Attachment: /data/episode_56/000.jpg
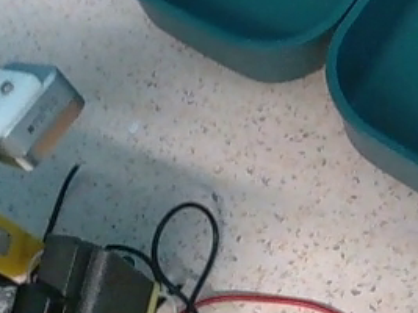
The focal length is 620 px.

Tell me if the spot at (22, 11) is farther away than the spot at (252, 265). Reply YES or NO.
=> YES
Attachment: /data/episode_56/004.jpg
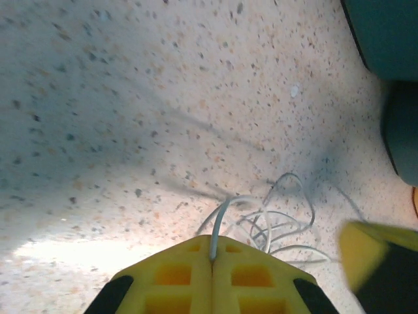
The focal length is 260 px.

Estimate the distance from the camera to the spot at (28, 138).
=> 3.6 inches
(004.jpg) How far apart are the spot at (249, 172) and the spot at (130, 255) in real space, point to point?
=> 3.2 inches
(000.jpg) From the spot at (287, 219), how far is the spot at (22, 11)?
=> 9.8 inches
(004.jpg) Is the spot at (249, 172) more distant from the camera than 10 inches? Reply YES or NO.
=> NO
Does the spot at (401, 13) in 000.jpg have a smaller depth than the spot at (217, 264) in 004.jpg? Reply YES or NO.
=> NO
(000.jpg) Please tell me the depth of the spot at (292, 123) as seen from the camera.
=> 14.9 inches
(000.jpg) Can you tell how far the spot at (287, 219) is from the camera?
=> 14.0 inches
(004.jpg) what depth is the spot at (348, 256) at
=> 5.9 inches
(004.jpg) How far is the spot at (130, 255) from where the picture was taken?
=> 4.9 inches
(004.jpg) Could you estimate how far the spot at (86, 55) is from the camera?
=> 3.8 inches
